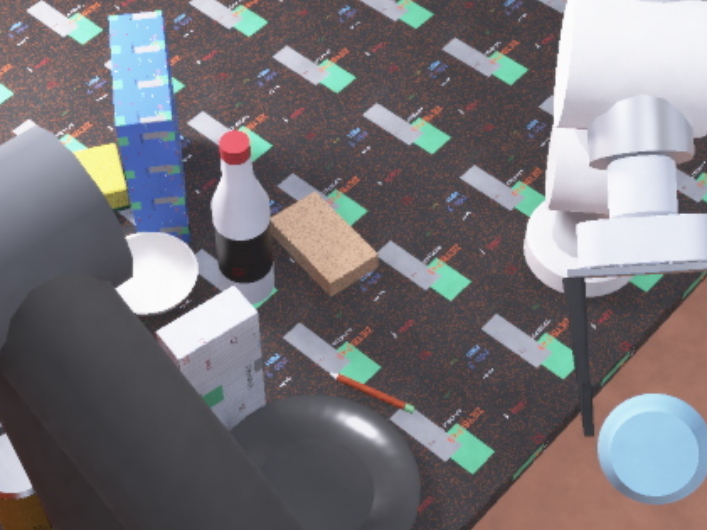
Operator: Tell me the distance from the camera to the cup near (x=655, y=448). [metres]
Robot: Approximately 0.89 m.
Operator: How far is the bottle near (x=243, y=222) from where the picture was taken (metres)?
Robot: Approximately 1.30 m.
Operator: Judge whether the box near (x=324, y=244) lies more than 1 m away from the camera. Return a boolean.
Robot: True
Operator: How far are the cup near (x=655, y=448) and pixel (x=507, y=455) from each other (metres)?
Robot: Approximately 0.43 m.
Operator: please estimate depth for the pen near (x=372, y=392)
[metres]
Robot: Approximately 1.34 m.
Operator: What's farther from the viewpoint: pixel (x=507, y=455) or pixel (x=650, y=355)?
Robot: Pixel (x=650, y=355).
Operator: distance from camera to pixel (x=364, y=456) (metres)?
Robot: Approximately 1.30 m.
